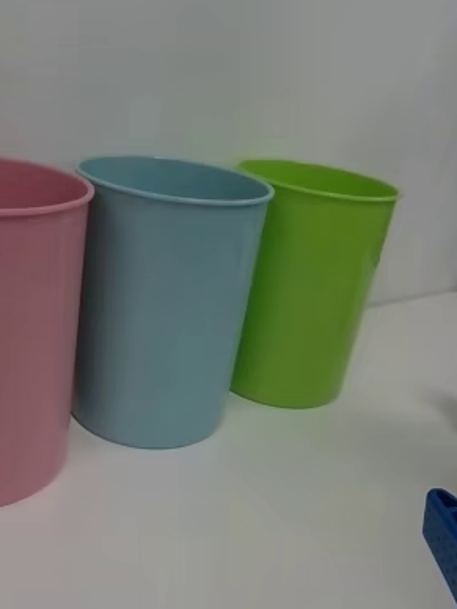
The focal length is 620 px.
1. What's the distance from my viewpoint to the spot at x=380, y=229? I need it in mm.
I'd estimate 586 mm.
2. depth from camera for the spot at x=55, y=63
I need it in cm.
That's 51.7 cm.
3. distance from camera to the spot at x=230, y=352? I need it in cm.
I'd say 53.7 cm.
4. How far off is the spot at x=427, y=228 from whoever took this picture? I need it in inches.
It's roughly 37.9 in from the lens.
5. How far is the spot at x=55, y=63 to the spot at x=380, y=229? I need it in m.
It comes to 0.322 m.
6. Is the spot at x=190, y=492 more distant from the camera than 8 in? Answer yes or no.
yes
